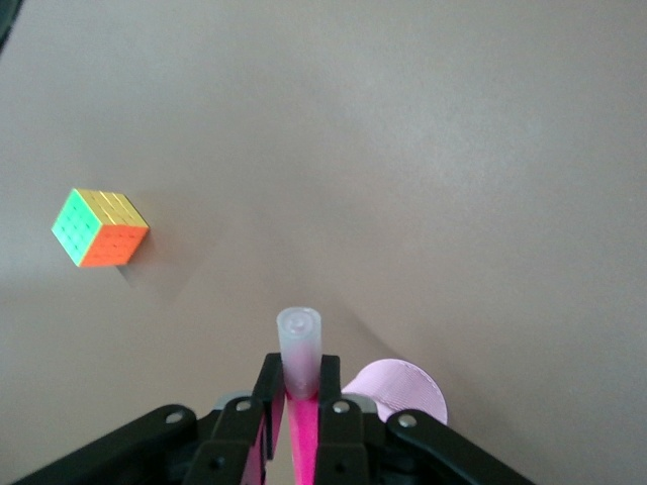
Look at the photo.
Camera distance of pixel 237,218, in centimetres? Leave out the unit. 38.9
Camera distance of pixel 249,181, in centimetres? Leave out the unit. 38.3
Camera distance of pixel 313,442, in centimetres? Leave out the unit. 16.5
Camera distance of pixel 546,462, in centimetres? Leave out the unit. 27.9
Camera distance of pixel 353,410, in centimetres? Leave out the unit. 11.7
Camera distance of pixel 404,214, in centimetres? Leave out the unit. 31.9
